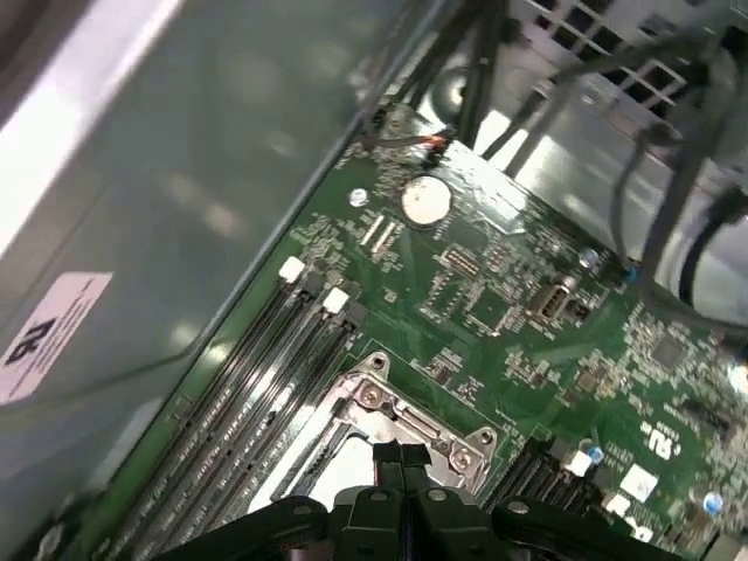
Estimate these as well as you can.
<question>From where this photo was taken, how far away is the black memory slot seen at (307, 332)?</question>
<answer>About 192 mm</answer>
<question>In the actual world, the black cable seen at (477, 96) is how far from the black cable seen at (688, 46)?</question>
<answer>About 78 mm</answer>
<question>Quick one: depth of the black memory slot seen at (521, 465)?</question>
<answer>About 194 mm</answer>
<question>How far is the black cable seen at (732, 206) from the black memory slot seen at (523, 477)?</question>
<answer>About 154 mm</answer>
